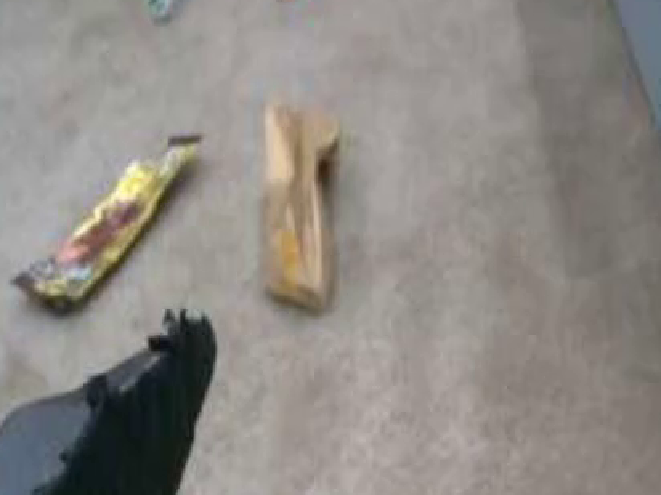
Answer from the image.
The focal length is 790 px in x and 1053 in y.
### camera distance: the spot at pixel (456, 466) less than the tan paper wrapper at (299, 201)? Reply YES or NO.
YES.

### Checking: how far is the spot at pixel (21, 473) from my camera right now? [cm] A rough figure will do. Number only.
8

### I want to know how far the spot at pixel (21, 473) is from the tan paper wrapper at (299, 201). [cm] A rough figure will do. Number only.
62

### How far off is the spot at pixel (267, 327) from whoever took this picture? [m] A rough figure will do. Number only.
0.68

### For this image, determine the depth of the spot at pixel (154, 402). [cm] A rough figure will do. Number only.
10

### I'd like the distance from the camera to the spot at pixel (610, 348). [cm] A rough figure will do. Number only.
57

